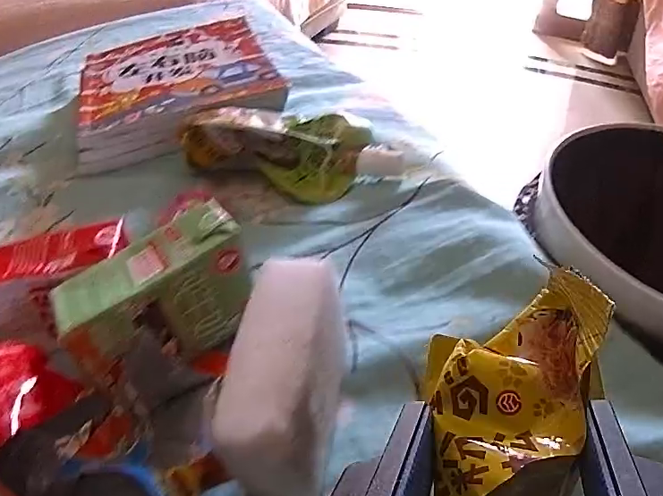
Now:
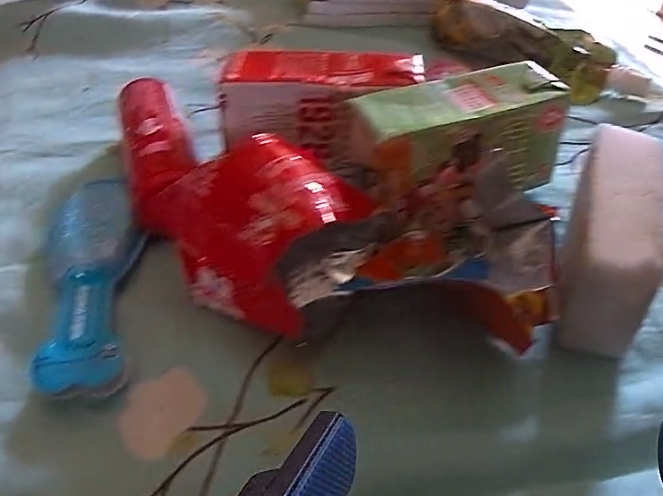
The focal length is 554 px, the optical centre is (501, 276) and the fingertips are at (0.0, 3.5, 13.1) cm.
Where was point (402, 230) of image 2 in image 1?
[111, 405]
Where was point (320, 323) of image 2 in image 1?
out of view
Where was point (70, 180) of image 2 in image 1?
out of view
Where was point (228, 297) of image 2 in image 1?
out of view
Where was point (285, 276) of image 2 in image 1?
[21, 471]
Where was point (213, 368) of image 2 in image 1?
out of view
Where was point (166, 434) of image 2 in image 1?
out of view
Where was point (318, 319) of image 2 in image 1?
out of view
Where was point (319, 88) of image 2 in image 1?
[37, 279]
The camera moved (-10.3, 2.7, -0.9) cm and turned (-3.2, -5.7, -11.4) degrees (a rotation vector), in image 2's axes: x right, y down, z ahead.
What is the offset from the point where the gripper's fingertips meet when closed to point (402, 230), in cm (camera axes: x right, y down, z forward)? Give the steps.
Same point in image 1: (111, 405)
Lens distortion: too large to triangulate
Estimated depth: about 19.5 cm
Right of the camera = (x - centre x) * depth / focal length = (402 - 501) * 19.5 / 554 = -3.5 cm
Down from the camera = (y - centre y) * depth / focal length = (230 - 276) * 19.5 / 554 = -1.6 cm
From the fingertips = (right, down, depth) - fingertips = (-3.5, -1.6, 19.5) - (0.0, 3.5, 13.1) = (-3.5, -5.1, 6.4) cm
Between the fingers? no
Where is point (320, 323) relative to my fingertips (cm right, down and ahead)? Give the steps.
Same point in image 1: out of view, so can't triangulate
Estimated depth: about 16.7 cm
Right of the camera: about -5.7 cm
Down from the camera: about 1.5 cm
From the fingertips = (right, down, depth) - fingertips = (-5.7, 1.5, 16.7) - (0.0, 3.5, 13.1) = (-5.7, -2.0, 3.6) cm
Between the fingers? no
